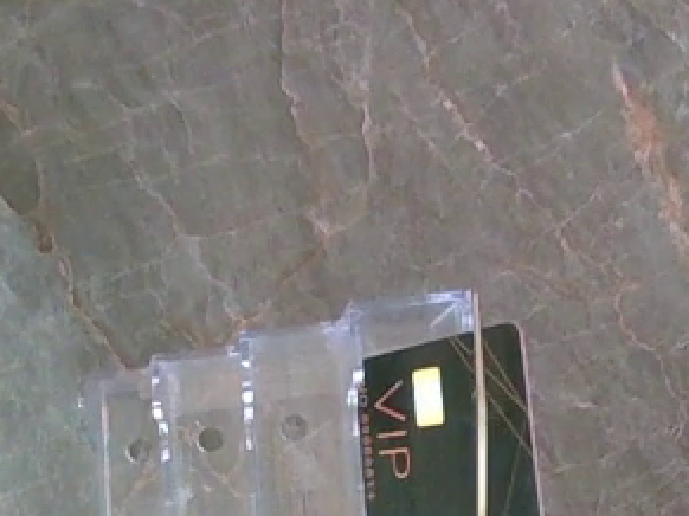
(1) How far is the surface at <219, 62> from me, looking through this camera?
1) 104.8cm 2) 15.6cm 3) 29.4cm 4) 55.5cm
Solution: 3
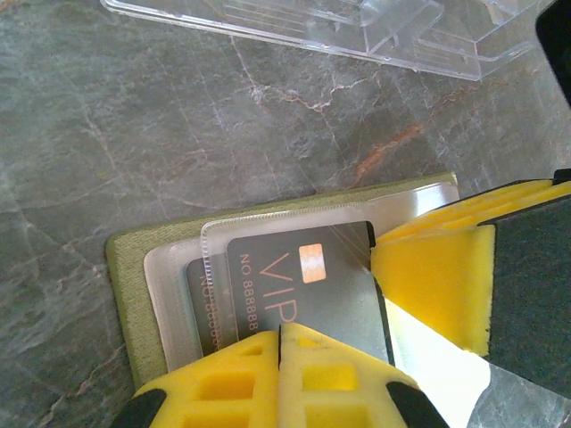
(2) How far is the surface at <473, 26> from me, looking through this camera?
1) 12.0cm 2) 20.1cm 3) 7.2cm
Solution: 2
